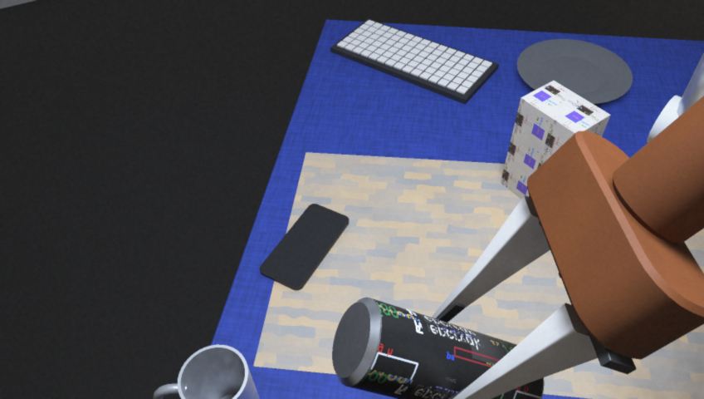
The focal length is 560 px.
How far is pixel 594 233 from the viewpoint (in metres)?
0.25

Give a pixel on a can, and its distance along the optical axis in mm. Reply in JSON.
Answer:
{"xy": [414, 354], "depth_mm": 320}

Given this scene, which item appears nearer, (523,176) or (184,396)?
(184,396)

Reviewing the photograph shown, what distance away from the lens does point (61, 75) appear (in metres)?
2.57

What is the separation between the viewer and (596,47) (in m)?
1.08

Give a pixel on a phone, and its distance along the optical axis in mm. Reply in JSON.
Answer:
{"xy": [304, 247], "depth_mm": 781}

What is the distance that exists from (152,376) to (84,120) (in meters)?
1.26

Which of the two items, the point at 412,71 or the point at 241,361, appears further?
the point at 412,71

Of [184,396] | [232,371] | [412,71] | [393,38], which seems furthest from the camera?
[393,38]

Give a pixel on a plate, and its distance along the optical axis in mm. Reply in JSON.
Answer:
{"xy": [576, 69], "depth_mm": 1052}

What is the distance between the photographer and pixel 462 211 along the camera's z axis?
2.716ft

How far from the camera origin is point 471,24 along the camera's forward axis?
2767 mm

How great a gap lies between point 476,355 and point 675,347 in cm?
46.4

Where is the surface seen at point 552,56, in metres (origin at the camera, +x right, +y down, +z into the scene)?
(0.387, -0.275, 1.079)

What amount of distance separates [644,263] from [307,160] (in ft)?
2.35

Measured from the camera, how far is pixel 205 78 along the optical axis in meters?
2.52

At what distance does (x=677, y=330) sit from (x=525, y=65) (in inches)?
35.23

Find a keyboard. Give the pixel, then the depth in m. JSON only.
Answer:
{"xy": [416, 60], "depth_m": 1.064}

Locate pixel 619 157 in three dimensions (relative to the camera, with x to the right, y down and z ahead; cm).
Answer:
(14.2, -2.2, 29.6)

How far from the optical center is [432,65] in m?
1.05

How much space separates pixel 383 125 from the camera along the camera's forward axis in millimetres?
964
